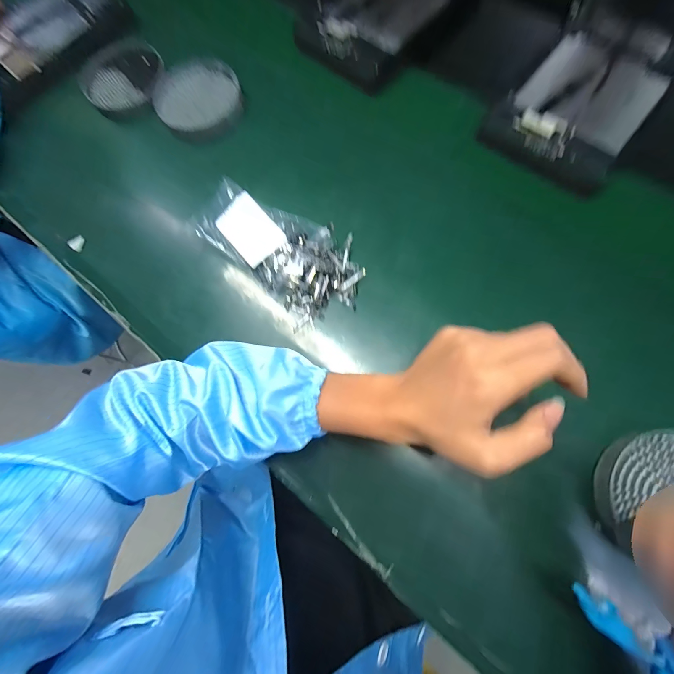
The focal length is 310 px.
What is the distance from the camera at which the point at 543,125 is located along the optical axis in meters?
0.358

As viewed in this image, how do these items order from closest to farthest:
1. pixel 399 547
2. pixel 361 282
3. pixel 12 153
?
pixel 399 547 → pixel 361 282 → pixel 12 153

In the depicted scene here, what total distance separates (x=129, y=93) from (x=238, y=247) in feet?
1.045

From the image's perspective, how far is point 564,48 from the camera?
0.384m

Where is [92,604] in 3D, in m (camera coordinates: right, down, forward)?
(-0.150, 0.165, 0.192)

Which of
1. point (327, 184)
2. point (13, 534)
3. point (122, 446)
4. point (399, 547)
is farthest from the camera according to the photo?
point (327, 184)

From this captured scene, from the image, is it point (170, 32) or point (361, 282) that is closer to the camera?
point (361, 282)

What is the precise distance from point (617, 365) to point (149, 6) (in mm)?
826

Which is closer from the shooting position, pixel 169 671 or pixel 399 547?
pixel 169 671

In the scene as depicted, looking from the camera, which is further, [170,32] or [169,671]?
[170,32]

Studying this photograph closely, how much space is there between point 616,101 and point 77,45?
2.436 feet

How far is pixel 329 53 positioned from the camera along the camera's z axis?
420 mm

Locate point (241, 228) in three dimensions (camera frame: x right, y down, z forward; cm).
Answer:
(-10.5, -12.0, 34.4)

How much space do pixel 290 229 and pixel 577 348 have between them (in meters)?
0.328

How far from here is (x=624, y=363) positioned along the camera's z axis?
0.312 metres

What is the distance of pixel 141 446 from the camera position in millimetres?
227

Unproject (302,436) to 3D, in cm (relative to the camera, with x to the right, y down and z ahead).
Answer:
(-2.8, 8.1, 25.4)

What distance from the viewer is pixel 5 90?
1.468 feet

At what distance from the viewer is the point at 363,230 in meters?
0.362

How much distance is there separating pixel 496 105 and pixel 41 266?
777mm

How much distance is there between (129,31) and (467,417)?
27.73 inches

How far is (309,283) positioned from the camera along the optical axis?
0.342 meters

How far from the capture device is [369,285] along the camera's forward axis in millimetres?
344
